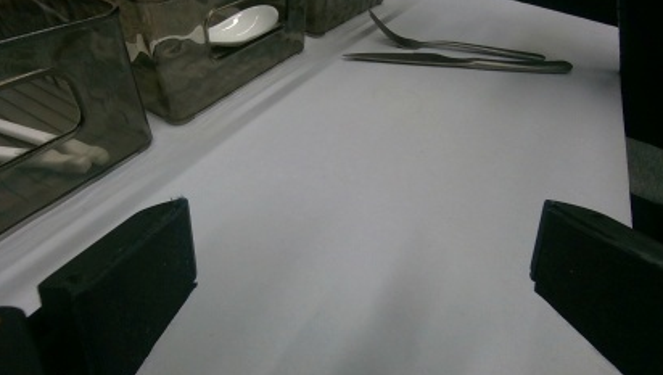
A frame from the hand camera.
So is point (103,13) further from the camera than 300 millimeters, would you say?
no
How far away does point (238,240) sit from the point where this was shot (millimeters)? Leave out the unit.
173
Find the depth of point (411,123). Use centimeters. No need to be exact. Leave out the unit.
26
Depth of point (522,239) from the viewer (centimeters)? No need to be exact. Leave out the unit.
19
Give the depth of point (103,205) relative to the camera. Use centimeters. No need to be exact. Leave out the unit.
18
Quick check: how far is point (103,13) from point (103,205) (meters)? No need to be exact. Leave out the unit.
0.09
